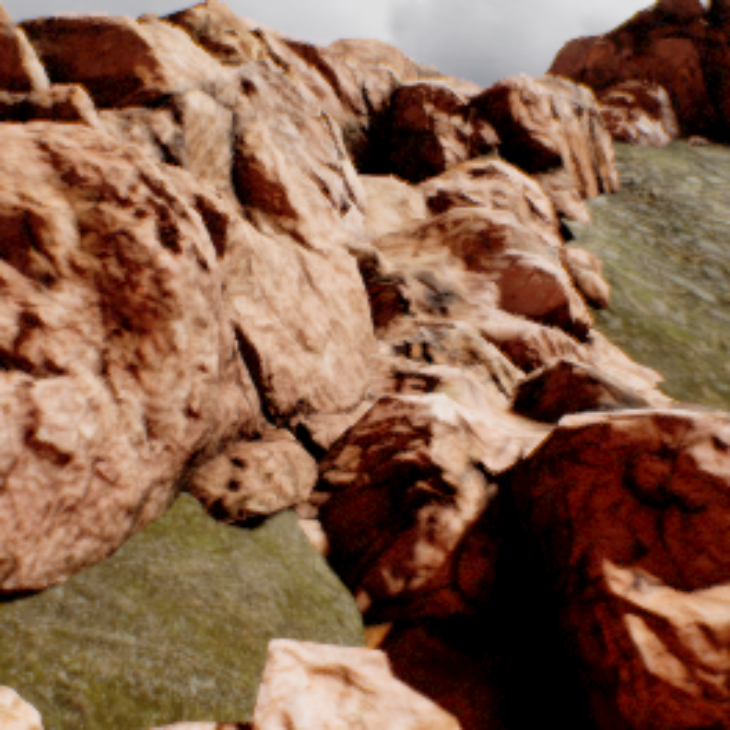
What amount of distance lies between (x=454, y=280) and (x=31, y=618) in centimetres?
1844

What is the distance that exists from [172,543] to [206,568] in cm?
60

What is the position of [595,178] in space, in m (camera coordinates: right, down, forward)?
(11.21, -9.07, 43.12)

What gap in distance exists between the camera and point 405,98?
39.8m

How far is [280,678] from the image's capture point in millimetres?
10896

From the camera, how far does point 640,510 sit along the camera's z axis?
12.6 meters

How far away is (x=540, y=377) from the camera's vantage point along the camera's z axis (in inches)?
859

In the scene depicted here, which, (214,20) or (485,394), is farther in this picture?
(214,20)

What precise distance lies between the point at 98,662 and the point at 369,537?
15.8ft

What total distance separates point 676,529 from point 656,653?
6.49ft

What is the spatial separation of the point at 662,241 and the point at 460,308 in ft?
57.5

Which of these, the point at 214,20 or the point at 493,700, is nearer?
the point at 493,700

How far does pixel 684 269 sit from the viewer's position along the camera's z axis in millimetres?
37311

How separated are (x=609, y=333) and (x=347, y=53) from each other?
19.9m

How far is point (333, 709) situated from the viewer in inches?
422

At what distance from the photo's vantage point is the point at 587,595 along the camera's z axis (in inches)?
473

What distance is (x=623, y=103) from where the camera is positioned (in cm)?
5538

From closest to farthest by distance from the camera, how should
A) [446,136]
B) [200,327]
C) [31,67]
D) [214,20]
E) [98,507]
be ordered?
[98,507] → [200,327] → [31,67] → [214,20] → [446,136]

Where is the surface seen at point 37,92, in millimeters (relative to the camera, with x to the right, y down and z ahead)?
(-5894, -4903, 15923)

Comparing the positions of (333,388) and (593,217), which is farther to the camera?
(593,217)

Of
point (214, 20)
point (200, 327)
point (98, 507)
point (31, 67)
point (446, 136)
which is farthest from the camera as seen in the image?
point (446, 136)

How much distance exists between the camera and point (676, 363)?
3015 cm

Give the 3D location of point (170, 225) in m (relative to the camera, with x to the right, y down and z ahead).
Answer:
(-3.01, -2.16, 13.68)
